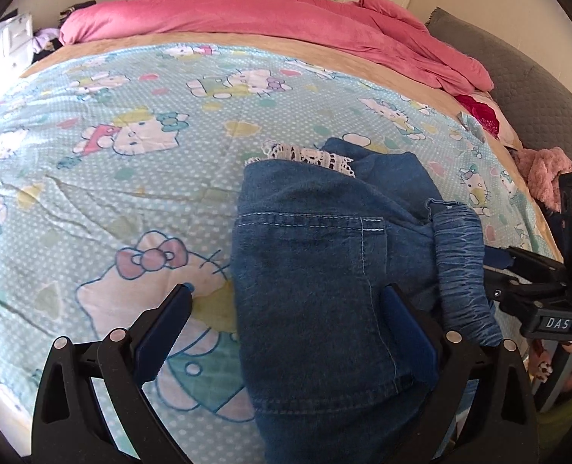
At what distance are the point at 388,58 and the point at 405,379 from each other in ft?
2.983

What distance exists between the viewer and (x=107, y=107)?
0.184 meters

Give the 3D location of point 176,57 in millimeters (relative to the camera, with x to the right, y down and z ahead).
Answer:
(-188, -298, 284)

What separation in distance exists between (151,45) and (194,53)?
0.432 ft

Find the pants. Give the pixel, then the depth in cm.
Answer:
(323, 285), 10.7 cm

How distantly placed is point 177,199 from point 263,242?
0.245ft

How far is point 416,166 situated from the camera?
0.198 m

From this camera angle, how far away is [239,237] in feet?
0.398

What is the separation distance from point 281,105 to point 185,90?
121mm

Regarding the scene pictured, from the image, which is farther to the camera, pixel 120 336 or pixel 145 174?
pixel 145 174

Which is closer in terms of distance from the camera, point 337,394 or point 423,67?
point 337,394

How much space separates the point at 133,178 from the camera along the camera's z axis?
148 mm

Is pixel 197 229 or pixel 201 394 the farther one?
pixel 197 229

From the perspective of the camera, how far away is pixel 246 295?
10.5 centimetres

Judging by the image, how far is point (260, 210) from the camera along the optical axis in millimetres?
122

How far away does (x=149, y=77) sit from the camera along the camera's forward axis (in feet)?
0.763

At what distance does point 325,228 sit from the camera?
0.395 ft

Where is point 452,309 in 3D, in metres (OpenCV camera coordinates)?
(0.087, 0.042, 0.094)
